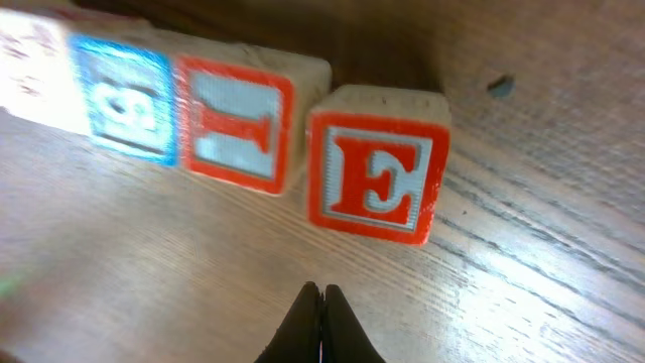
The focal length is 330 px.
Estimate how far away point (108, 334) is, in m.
0.205
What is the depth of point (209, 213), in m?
0.134
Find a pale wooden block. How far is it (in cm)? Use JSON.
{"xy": [38, 91], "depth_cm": 9.1}
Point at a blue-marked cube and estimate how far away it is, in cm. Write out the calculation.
Position in the image: (124, 72)
Edges: (120, 43), (130, 154)
Apparent size = sqrt((130 - 120)^2 + (154 - 43)^2) = 111 px
True size ≈ 2.9 cm
Depth = focal length * true size / apparent size = 330 * 2.9 / 111 = 8.6 cm
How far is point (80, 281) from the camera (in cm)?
18.8
